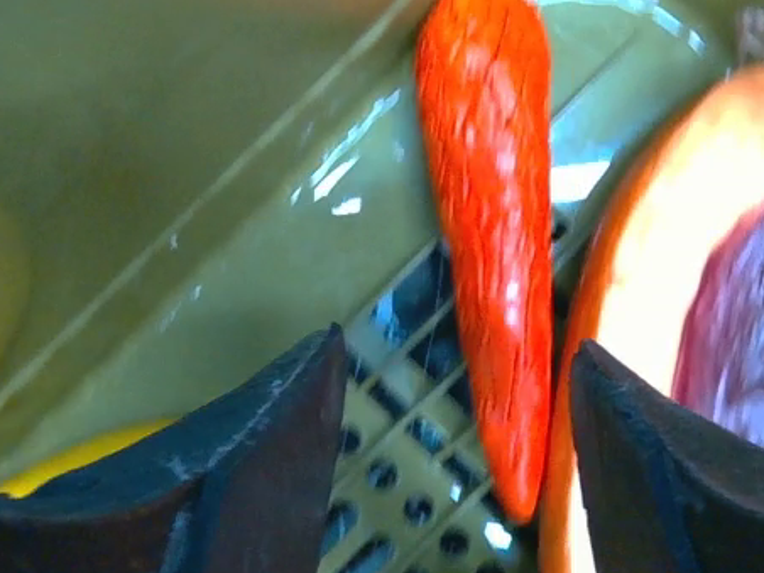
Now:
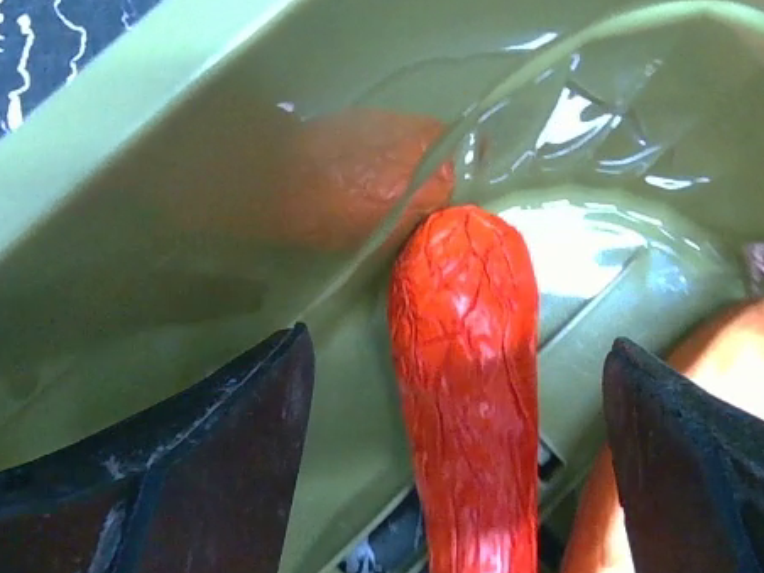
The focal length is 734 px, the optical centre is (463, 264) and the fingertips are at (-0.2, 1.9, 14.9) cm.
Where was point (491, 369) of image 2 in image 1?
[510, 119]
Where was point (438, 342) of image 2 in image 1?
[463, 96]
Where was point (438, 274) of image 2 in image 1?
[463, 29]
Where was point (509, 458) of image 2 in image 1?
[527, 192]
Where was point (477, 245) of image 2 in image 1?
[497, 5]
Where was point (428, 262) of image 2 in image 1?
[454, 18]
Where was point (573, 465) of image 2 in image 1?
[580, 229]
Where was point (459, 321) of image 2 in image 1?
[482, 76]
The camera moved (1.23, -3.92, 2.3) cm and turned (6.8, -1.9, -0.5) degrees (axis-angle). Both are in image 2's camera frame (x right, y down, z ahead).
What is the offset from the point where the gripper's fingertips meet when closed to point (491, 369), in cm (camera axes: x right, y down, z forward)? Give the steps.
In image 1: (510, 119)
Lens distortion: small
Without the rotation = (510, 119) rotated by (-6.8, 1.9, 0.5) degrees = (534, 208)
Disparity in y = 208 − 369 = -161 px
Pixels from centre = 208 − 264 = -56 px
Depth = (focal length × move down − pixels from centre × move ahead) / disparity = (734 × (-3.92) − (-56) × 2.3) / (-161) = (-2877.28 − (-128.8)) / (-161) = -2748.48 / (-161) = 17.1 cm
Right of the camera = (x − centre x) × depth / focal length = (491 − 463) × 17.1 / 734 = 0.7 cm
Down from the camera = (y − centre y) × depth / focal length = (369 − 264) × 17.1 / 734 = 2.4 cm
From the fingertips = (right, down, depth) − fingertips = (0.7, 2.4, 17.1) − (-0.2, 1.9, 14.9) = (0.9, 0.5, 2.2) cm
Between the fingers? no
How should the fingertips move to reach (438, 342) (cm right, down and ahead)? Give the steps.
In image 1: (463, 96)
Lens distortion: small
Without the rotation = (463, 96) rotated by (-6.8, 1.9, 0.5) degrees = (488, 186)
Disparity in y = 186 − 342 = -156 px
Pixels from centre = 186 − 264 = -78 px
Depth = (focal length × move down − pixels from centre × move ahead) / disparity = (734 × (-3.92) − (-78) × 2.3) / (-156) = (-2877.28 − (-179.4)) / (-156) = -2697.88 / (-156) = 17.3 cm
Right of the camera = (x − centre x) × depth / focal length = (438 − 463) × 17.3 / 734 = -0.6 cm
Down from the camera = (y − centre y) × depth / focal length = (342 − 264) × 17.3 / 734 = 1.8 cm
From the fingertips = (right, down, depth) − fingertips = (-0.6, 1.8, 17.3) − (-0.2, 1.9, 14.9) = (-0.4, -0.1, 2.4) cm
Between the fingers? no
